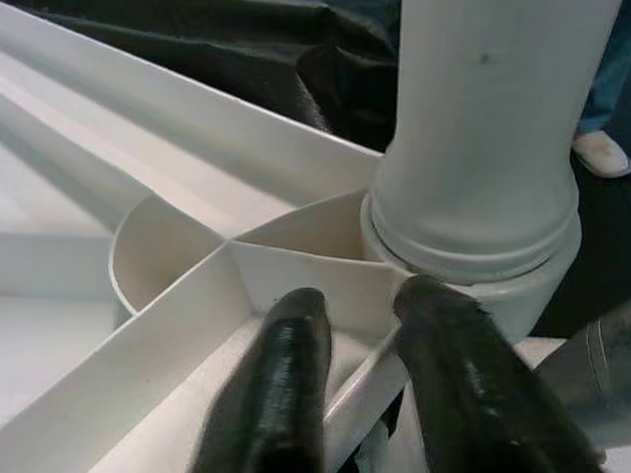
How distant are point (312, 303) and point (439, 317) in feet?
0.076

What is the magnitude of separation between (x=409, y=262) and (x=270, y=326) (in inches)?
2.25

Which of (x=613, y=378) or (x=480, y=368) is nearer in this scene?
(x=480, y=368)

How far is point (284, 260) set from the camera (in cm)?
13.6

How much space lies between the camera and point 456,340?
0.228 feet

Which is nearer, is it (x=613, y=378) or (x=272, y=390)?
(x=272, y=390)

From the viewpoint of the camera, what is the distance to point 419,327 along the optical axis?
79 millimetres

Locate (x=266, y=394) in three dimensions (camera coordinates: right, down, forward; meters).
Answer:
(-0.007, 0.022, 0.062)

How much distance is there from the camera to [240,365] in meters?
0.071

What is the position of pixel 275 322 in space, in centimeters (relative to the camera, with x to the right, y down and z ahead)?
(-0.7, 1.5, 8.0)

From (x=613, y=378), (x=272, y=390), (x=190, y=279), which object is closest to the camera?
(x=272, y=390)

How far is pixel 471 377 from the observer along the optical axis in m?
0.065

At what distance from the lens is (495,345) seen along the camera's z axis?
0.070 metres

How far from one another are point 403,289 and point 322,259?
36 millimetres

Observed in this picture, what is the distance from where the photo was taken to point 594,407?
328mm

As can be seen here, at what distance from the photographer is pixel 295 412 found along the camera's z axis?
62mm

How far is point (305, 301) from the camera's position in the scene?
0.087 meters

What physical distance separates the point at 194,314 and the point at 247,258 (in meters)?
0.023

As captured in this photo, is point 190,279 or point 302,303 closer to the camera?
point 302,303

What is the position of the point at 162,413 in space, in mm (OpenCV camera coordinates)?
(-48, 56, 144)

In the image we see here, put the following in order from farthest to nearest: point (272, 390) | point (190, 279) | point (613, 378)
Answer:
1. point (613, 378)
2. point (190, 279)
3. point (272, 390)

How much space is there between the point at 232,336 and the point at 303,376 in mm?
86

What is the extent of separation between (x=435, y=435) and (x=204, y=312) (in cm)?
8.8
